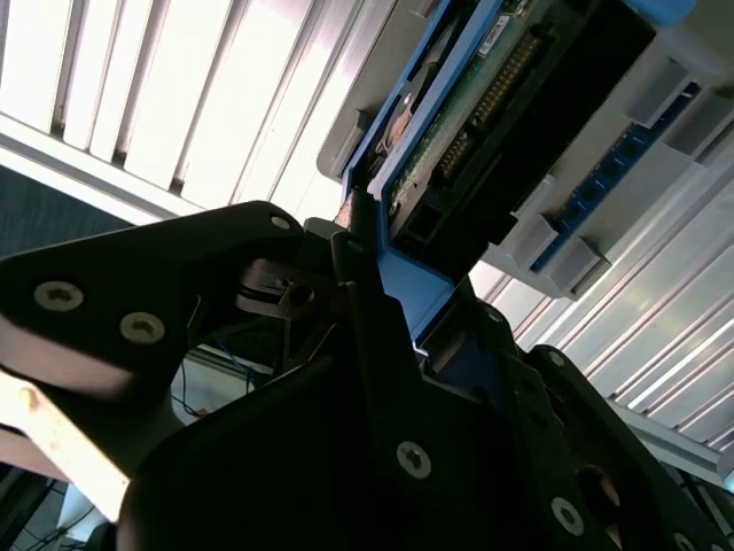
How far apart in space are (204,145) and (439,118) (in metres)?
0.20

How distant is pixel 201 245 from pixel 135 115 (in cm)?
24.3

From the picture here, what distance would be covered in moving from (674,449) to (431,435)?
488 millimetres

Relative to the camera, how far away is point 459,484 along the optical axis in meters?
0.07

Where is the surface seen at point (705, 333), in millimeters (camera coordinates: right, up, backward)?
(273, -49, -360)

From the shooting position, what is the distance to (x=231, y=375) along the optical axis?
4.278 feet

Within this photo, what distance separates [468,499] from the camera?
0.228ft

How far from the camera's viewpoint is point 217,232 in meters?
0.10

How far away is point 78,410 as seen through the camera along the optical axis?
6.4 centimetres

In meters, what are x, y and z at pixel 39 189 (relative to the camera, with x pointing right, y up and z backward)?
(-0.863, 0.219, -1.188)

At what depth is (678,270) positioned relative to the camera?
13.03 inches

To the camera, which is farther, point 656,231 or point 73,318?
point 656,231

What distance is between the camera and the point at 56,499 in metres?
1.69

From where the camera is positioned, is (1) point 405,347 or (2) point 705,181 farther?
(2) point 705,181

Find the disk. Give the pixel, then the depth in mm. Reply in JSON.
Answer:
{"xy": [482, 102], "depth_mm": 110}

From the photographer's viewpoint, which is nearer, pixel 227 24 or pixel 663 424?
pixel 227 24

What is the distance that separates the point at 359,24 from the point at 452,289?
0.20 metres

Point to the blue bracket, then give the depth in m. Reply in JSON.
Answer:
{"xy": [401, 282], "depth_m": 0.127}

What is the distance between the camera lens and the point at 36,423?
0.219 feet

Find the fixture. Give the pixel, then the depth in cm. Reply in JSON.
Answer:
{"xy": [662, 90], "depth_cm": 25.0}
